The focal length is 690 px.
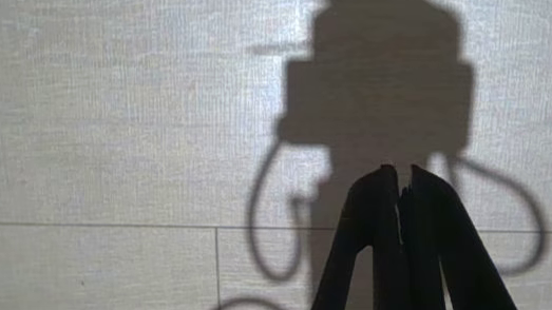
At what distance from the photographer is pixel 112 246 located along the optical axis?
0.54 metres

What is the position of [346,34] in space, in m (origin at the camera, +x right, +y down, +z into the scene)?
(0.051, -0.084, 0.488)

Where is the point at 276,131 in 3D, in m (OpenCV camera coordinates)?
(0.001, -0.016, 0.506)

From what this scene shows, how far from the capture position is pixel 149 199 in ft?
1.73

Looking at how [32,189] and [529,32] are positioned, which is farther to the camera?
[32,189]

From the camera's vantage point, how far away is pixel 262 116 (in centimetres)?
50.5

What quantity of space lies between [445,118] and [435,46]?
0.05 meters

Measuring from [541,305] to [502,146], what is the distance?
129 mm

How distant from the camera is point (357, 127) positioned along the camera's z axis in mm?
499

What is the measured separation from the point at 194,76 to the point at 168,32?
0.04 m

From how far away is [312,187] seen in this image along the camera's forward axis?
1.673ft

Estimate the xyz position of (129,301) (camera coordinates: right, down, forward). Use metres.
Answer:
(-0.114, 0.116, 0.543)

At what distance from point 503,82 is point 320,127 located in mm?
134

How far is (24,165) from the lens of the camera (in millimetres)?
533

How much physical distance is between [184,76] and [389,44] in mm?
148

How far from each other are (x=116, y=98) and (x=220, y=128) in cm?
7.7

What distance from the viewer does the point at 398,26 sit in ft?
1.59

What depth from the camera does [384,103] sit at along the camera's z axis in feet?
1.62

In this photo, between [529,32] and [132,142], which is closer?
[529,32]

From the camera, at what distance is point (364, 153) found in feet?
1.64

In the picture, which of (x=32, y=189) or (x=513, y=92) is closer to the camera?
(x=513, y=92)
